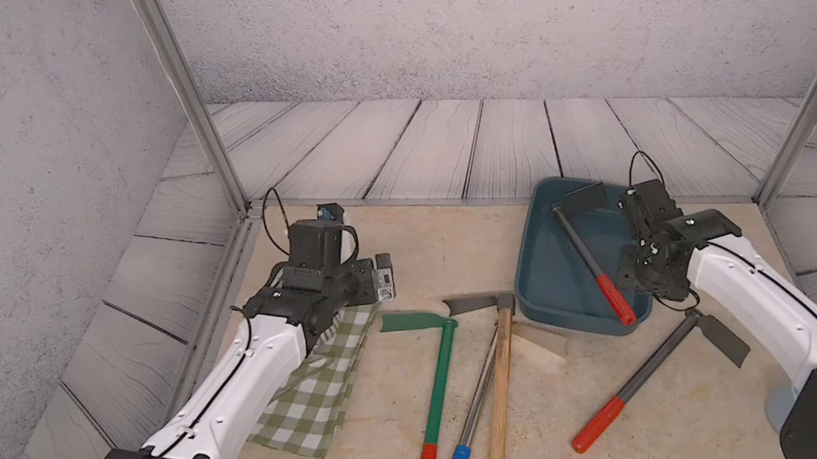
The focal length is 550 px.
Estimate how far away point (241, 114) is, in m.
1.097
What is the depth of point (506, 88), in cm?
106.1
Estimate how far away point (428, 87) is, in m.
1.059
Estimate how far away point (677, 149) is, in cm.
117.2
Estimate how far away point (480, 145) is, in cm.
116.5
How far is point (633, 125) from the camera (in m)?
1.132
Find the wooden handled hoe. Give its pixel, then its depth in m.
(461, 301), 1.056 m
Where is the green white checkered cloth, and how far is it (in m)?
(309, 418), 0.906 m
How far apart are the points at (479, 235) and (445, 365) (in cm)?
31.7
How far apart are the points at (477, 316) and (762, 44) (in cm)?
71.4
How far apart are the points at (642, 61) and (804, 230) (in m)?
0.562
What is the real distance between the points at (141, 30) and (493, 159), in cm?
67.9
